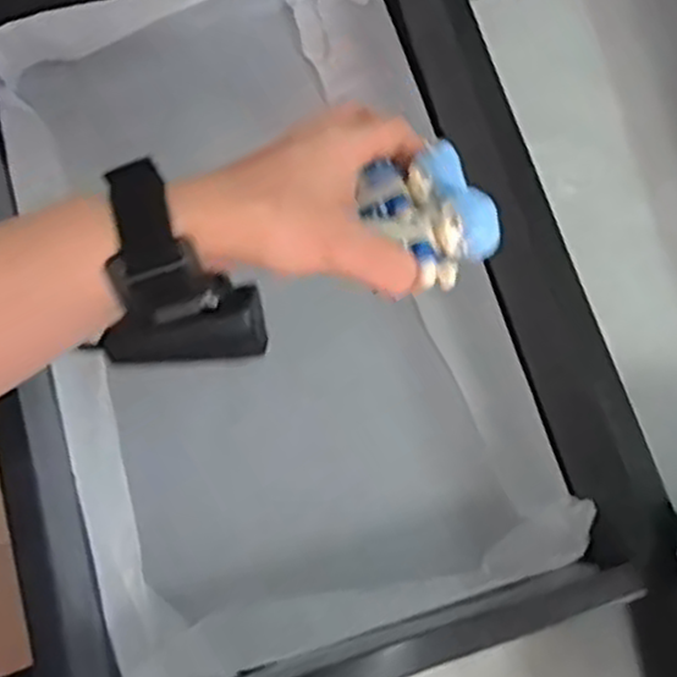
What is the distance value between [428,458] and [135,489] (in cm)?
17.0

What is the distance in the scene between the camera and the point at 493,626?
1.346 ft

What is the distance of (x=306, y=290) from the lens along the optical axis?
51.2cm

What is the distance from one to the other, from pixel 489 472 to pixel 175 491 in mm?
183

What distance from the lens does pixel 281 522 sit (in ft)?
1.629

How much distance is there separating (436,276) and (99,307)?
140 millimetres

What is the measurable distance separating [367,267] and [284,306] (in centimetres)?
16.5

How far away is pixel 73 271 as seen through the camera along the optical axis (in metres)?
0.348

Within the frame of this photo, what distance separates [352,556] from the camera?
494 mm

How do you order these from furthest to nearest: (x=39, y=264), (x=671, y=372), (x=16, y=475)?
(x=671, y=372) → (x=16, y=475) → (x=39, y=264)

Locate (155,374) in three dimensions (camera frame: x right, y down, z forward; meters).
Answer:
(-0.107, 0.021, 0.512)

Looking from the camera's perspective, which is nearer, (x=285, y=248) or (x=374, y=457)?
(x=285, y=248)

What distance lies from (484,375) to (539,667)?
0.571ft

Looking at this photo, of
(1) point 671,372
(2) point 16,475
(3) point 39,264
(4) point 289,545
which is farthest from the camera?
(1) point 671,372

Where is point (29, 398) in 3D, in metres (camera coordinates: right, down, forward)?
(-0.175, 0.035, 0.501)

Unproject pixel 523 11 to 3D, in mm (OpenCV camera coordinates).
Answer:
(132, -233, 611)

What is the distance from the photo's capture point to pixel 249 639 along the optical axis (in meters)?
0.476

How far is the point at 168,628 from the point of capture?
479 millimetres

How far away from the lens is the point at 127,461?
1.652 feet

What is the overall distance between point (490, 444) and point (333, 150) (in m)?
0.228

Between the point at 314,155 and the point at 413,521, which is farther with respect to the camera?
the point at 413,521

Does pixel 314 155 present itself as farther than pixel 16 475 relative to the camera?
No

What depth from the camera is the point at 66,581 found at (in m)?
0.485
